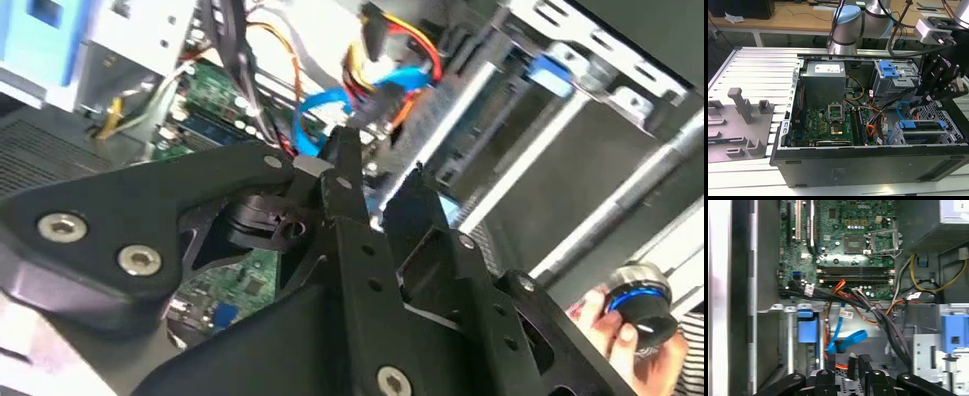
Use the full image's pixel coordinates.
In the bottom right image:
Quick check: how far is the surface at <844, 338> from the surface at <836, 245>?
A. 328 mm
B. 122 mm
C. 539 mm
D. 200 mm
D
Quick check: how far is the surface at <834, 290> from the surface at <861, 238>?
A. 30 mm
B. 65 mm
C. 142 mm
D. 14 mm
C
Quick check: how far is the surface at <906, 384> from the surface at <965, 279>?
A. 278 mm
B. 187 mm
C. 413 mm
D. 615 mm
A
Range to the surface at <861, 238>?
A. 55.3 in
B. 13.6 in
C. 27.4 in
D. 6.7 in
B
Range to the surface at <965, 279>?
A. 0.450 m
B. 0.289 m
B
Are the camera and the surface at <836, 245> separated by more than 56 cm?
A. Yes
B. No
B
